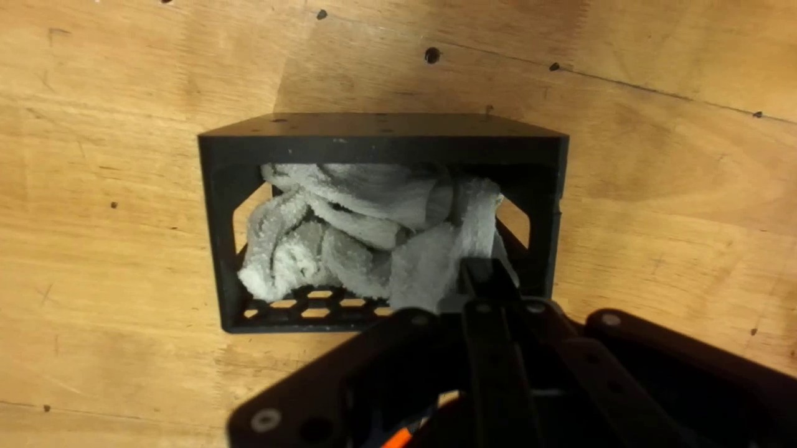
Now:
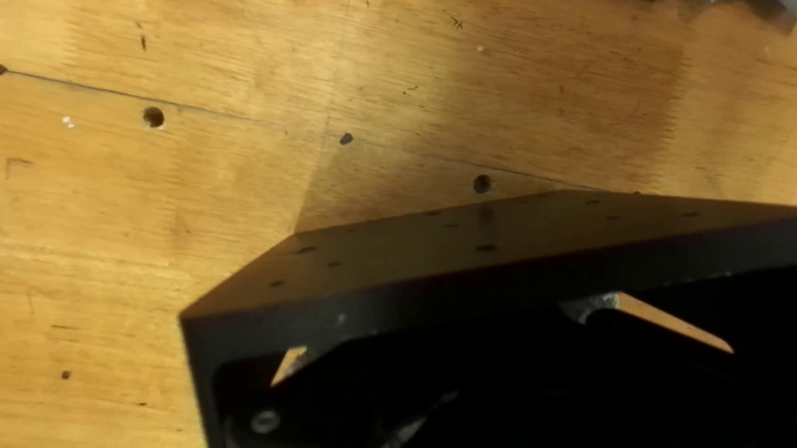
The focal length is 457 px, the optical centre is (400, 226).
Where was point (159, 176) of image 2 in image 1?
[172, 45]
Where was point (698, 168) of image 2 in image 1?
[606, 43]
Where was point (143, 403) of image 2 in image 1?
[174, 227]
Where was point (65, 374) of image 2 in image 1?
[113, 205]
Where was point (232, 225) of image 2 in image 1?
[233, 87]
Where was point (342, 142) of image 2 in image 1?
[319, 17]
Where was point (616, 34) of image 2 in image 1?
out of view
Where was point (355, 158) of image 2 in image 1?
[330, 31]
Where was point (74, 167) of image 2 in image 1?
[103, 36]
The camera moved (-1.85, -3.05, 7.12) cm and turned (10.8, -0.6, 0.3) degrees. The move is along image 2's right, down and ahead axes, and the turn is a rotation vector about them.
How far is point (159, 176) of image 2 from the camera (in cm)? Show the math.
Match in image 1: (172, 45)
Lens distortion: small
With the camera's turn undone = (172, 45) rotated by (-10.8, 0.6, -0.3) degrees = (189, 140)
Disparity in y = 140 - 176 = -36 px
Pixels from centre = 140 - 226 = -86 px
Depth = (focal length * move down - pixels from centre * move ahead) / disparity = (457 * (-3.05) - (-86) * 7.12) / (-36) = (-1393.85 - (-612.32)) / (-36) = -781.53 / (-36) = 21.7 cm
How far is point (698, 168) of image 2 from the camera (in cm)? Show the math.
Match in image 1: (606, 43)
Lens distortion: small
With the camera's turn undone = (606, 43) rotated by (-10.8, 0.6, -0.3) degrees = (600, 135)
Disparity in x = 600 - 698 = -98 px
Pixels from centre = 600 - 400 = 200 px
Depth = (focal length * move right - pixels from centre * move ahead) / disparity = (457 * (-1.85) - 200 * 7.12) / (-98) = (-845.45 - 1424) / (-98) = -2269.45 / (-98) = 23.2 cm
